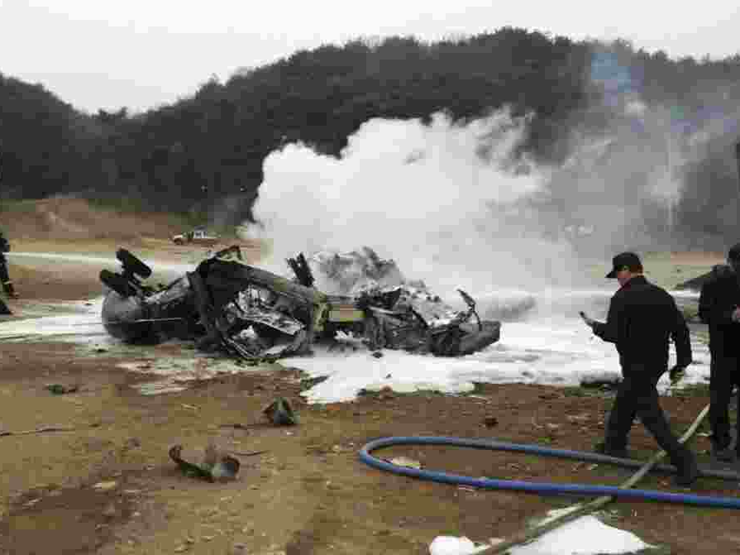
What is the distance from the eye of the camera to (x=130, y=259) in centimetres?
1204

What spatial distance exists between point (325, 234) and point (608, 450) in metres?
11.2

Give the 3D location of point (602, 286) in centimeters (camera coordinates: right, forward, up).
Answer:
(659, 2038, -26)

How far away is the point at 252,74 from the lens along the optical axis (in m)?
67.6

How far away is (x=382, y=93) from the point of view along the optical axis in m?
53.2

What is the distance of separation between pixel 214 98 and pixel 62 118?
47.8ft

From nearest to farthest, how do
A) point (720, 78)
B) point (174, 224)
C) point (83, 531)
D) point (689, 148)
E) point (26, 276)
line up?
point (83, 531) → point (26, 276) → point (689, 148) → point (720, 78) → point (174, 224)

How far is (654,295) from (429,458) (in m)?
2.02

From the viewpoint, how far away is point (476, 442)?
5637mm

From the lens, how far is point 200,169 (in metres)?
59.8

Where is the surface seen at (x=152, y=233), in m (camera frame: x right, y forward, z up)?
(-15.33, 50.48, 3.09)

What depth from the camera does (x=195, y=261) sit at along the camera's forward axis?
1315 inches

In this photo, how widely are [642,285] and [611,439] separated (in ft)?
3.99

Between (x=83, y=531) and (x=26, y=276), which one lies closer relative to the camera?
(x=83, y=531)

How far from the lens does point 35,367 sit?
9.39 m

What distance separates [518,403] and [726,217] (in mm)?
35334

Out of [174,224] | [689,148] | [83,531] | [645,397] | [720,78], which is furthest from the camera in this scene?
[174,224]

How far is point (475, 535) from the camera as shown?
3.98 metres

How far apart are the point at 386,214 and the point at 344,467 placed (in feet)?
38.1

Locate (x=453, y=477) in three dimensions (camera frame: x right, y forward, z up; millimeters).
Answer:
(552, 4745, -1323)

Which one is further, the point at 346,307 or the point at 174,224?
the point at 174,224

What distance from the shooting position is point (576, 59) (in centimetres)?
5421

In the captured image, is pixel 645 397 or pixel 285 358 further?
pixel 285 358
